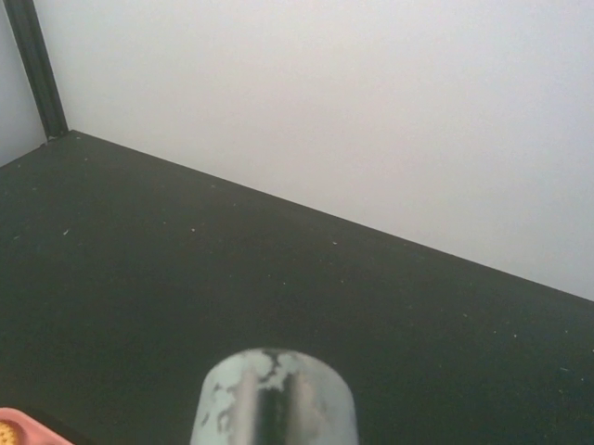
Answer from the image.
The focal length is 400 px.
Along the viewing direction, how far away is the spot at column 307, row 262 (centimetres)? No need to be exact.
47 cm
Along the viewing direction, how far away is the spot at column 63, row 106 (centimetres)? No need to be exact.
65 cm
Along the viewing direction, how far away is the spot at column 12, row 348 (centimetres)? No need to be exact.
34 cm
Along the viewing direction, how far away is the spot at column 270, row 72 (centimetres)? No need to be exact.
48 cm
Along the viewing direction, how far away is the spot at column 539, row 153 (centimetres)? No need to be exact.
43 cm
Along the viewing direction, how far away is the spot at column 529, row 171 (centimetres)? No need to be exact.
44 cm
